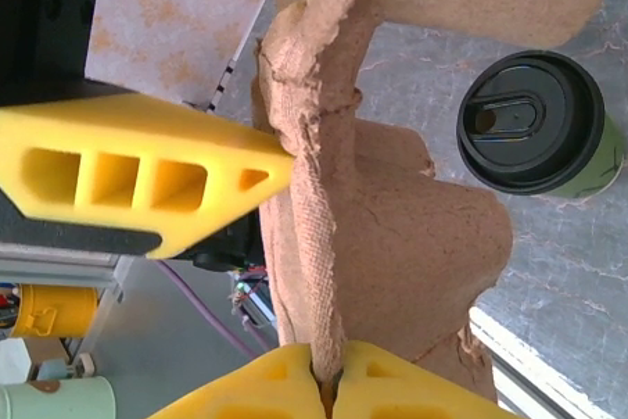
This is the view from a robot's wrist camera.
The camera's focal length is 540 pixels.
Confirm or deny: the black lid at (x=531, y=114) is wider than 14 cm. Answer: nope
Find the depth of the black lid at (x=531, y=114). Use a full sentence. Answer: From the lens, the black lid at (x=531, y=114) is about 31.5 cm away.
